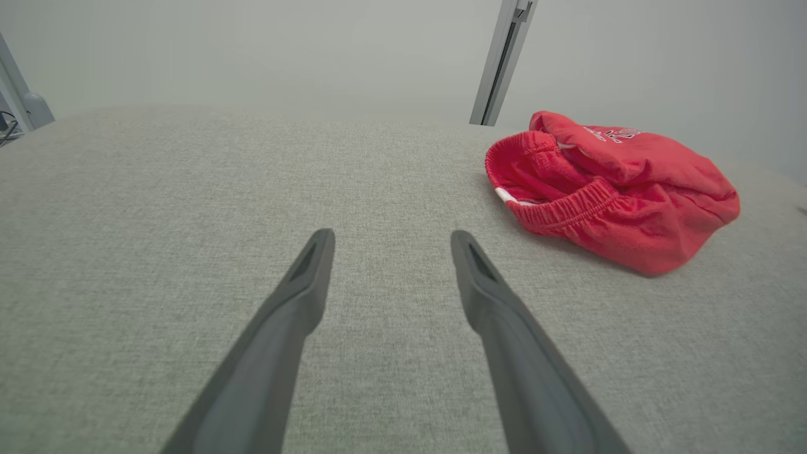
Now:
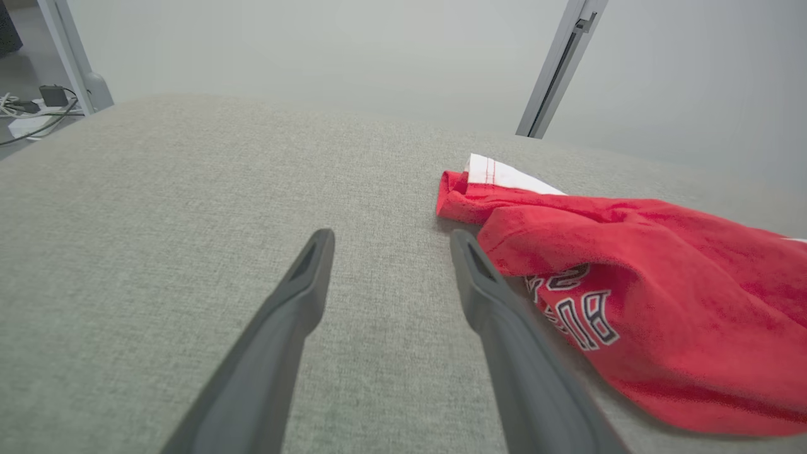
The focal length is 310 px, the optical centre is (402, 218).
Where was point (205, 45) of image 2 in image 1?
[147, 56]
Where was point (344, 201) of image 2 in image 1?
[286, 195]
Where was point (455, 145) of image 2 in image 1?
[400, 136]
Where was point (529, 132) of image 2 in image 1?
[482, 120]
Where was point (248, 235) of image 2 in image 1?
[188, 235]
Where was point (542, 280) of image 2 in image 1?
hidden
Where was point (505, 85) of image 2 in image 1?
[454, 77]
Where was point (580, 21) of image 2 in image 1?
[517, 11]
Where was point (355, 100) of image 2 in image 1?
[309, 101]
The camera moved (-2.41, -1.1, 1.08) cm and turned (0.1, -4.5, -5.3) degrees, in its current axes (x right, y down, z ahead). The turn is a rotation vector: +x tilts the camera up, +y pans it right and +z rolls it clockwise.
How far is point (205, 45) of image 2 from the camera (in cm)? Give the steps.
Same point in image 1: (147, 56)
Lens distortion: too large to triangulate
Depth ≈ 61.2 cm
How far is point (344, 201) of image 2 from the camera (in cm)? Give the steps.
Same point in image 1: (286, 195)
Lens distortion: small
Corrected for the turn = (286, 195) rotated by (-0.1, 4.5, 5.3) degrees = (315, 187)
Disparity in x = 315 - 344 = -29 px
Pixels from centre = 315 - 402 = -87 px
Depth = (focal length * move right - pixels from centre * move ahead) / disparity = (310 * (-2.41) - (-87) * 1.08) / (-29) = (-747.1 - (-93.96)) / (-29) = -653.14 / (-29) = 22.5 cm
